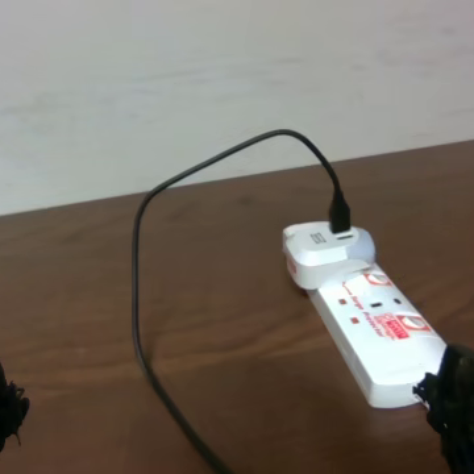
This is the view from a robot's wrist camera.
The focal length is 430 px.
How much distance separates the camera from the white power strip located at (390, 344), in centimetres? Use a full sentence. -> The camera is separated from the white power strip located at (390, 344) by 28.9 cm.
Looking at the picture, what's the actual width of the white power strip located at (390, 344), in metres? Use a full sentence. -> The white power strip located at (390, 344) measures 0.062 m across.
